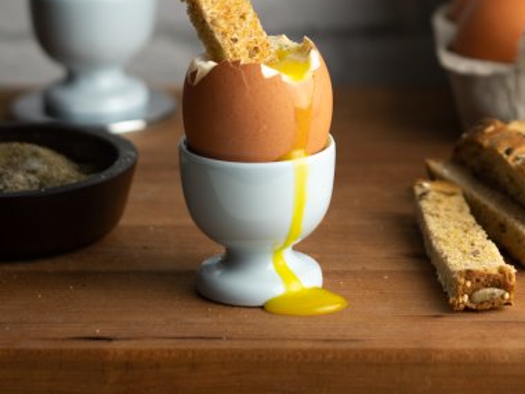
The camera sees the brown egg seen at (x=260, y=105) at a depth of 56.9 cm.
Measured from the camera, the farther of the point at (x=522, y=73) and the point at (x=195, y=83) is the point at (x=522, y=73).
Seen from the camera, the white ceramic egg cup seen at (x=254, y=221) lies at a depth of 58.2 cm.
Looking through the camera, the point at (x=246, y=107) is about 57.0 cm away.
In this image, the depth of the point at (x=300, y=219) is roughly 58.6 cm.
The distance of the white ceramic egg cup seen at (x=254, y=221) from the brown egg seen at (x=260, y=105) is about 3.7 cm.
